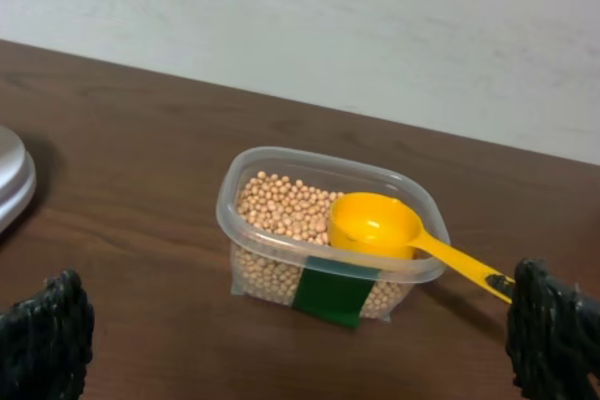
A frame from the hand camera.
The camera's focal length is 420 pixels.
Q1. To center the gripper on the yellow scoop near (375,225), go left or right?
A1. right

Q2. In the direction the gripper is pointing, how far off is the yellow scoop near (375,225)?
A2. 18.2 cm

